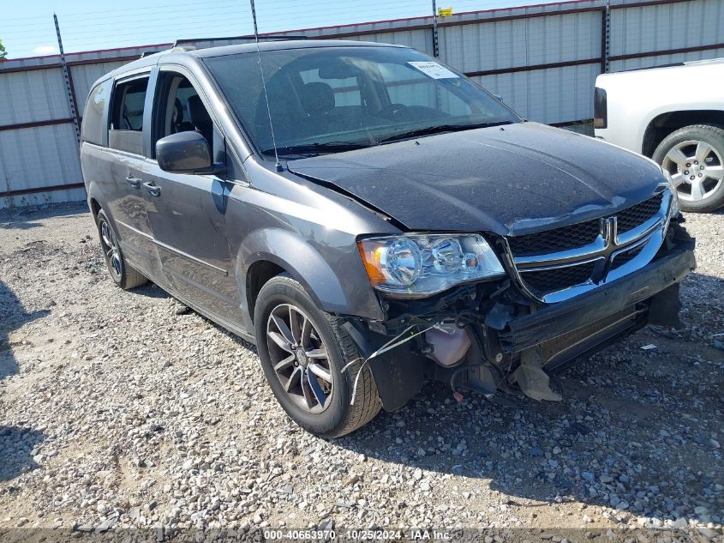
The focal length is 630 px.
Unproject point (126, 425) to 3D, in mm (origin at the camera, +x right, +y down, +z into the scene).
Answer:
(-1316, 861, 3527)

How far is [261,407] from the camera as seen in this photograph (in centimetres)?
354

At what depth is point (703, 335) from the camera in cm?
387

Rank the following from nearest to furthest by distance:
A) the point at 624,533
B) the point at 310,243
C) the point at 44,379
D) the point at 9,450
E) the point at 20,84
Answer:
the point at 624,533 → the point at 310,243 → the point at 9,450 → the point at 44,379 → the point at 20,84

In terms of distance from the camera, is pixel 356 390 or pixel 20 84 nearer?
pixel 356 390

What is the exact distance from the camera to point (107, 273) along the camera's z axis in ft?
22.5

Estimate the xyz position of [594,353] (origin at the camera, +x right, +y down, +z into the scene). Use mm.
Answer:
(1104, 391, 3004)

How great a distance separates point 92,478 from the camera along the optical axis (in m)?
3.07

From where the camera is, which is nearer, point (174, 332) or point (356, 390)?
point (356, 390)

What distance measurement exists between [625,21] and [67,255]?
12.3m

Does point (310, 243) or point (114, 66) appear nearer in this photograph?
point (310, 243)

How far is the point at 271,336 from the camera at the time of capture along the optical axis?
10.7 feet

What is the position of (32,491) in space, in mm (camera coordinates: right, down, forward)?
(-1577, 1051, 3027)

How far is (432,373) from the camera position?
2.77 meters

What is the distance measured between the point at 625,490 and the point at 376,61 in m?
2.90

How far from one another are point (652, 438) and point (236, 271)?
220 centimetres

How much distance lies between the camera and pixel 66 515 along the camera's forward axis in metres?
2.81

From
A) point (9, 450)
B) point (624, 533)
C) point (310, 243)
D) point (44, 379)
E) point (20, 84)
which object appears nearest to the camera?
point (624, 533)

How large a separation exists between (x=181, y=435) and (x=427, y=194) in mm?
1857

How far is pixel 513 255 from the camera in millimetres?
2535

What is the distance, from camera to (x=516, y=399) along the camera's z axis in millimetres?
3348

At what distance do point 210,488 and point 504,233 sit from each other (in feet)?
5.70

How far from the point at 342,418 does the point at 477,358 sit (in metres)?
0.73
